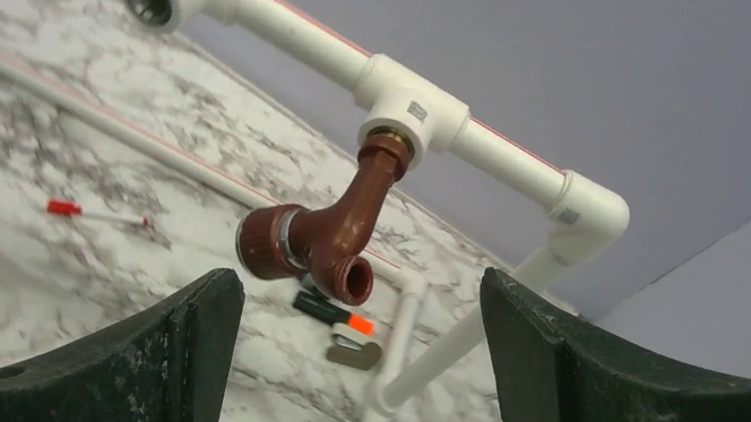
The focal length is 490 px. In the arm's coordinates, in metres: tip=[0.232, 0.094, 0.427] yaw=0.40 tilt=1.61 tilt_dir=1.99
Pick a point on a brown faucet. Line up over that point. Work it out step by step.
Brown faucet: pixel (295, 240)
Spot straight below the gripper: below the picture
Gap right in the picture ≈ -0.009 m
Gap up in the picture ≈ 0.056 m
Picture right, in the arm's axes = (cos(yaw), sin(yaw)) = (cos(0.40), sin(0.40)) = (0.921, 0.389)
Picture up, in the arm's axes = (-sin(yaw), cos(yaw)) = (-0.389, 0.921)
Move = gap right × picture right + gap up × picture up = -0.009 × (0.921, 0.389) + 0.056 × (-0.389, 0.921) = (-0.030, 0.048) m
Target = tip + move = (0.232, 0.094) + (-0.030, 0.048) = (0.202, 0.142) m
Distance to move = √((-0.030)² + 0.048²) = 0.057 m
Lined up before moving (within 0.02 m)? 0.057 ≥ 0.02, so no
